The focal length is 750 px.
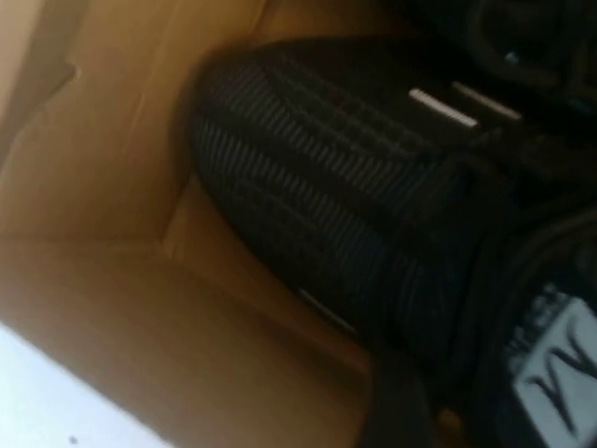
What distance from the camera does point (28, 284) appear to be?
21.5 centimetres

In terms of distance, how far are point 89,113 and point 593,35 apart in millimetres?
145

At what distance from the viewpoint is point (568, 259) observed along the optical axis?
16.5 centimetres

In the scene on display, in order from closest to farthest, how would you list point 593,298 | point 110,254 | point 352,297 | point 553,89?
point 593,298 < point 553,89 < point 352,297 < point 110,254

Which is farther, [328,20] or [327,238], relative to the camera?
[328,20]

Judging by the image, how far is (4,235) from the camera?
0.740 ft

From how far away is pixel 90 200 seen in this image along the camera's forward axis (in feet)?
0.843

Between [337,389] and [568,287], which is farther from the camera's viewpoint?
[337,389]

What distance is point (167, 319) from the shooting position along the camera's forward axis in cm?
24.0

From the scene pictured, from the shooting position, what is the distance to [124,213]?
0.280 meters

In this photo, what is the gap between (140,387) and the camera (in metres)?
0.189

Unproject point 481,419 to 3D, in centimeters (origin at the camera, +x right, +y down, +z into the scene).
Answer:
(4.3, 4.7, 17.8)

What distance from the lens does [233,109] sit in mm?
256

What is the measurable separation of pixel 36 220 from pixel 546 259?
153 mm

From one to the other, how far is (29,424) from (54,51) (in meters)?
0.200

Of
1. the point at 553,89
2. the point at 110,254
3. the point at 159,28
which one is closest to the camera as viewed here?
the point at 553,89

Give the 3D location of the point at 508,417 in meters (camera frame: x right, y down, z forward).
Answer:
(0.047, 0.044, 0.170)

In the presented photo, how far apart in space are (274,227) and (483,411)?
94 mm

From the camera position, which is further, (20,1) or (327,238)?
(327,238)

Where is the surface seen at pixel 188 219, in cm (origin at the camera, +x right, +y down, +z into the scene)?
(-4.5, -0.2, 30.9)

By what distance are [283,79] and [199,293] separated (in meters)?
0.086

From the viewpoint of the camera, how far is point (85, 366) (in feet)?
0.609

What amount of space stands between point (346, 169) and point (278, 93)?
40mm
